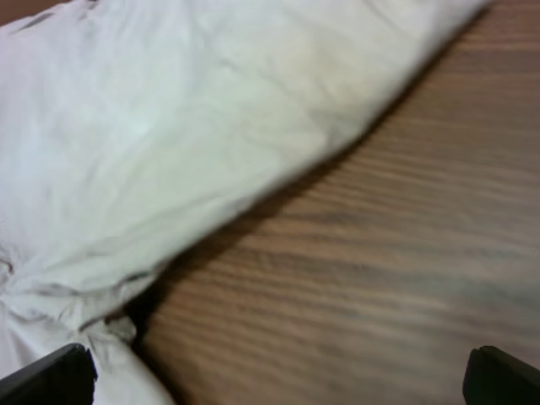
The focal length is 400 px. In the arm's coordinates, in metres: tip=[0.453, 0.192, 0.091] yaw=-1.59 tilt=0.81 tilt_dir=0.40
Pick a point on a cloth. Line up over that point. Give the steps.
Cloth: pixel (139, 110)
Spot straight below the gripper: (365, 355)
Error right in the picture ≈ -0.150 m
Error up in the picture ≈ 0.161 m
Picture right, in the arm's axes = (cos(yaw), sin(yaw)) = (cos(-1.59), sin(-1.59)) = (-0.019, -1.000)
Picture up, in the arm's axes = (-sin(yaw), cos(yaw)) = (1.000, -0.019)
Move = error right · picture right + error up · picture up = -0.150 · (-0.019, -1.000) + 0.161 · (1.000, -0.019) = (0.164, 0.147) m
New position = tip + move = (0.453, 0.192) + (0.164, 0.147) = (0.617, 0.339) m
Length of the move = √(0.164² + 0.147²) = 0.220 m
Lined up already (within 0.02 m)? 0.220 ≥ 0.02, so no
